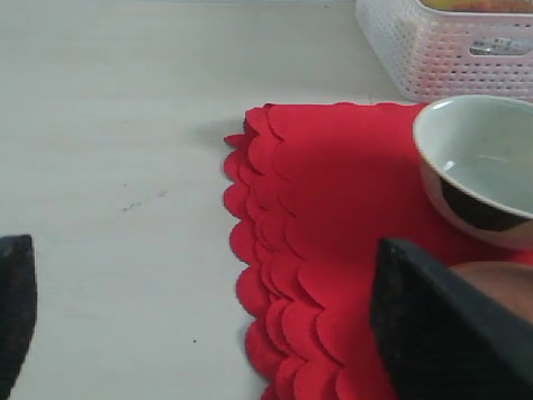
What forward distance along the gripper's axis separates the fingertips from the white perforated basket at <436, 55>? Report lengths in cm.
33.0 cm
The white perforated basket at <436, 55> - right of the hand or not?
yes
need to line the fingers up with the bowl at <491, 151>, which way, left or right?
right
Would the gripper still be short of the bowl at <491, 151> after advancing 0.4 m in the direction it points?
no
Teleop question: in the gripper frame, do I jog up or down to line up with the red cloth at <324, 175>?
down
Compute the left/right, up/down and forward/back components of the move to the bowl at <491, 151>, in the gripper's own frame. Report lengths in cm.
18.9 cm right, 7.2 cm down, 24.1 cm forward
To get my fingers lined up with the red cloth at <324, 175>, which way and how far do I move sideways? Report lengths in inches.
3.2 in right
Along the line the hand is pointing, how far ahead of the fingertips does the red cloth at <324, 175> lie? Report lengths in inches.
9.4 in
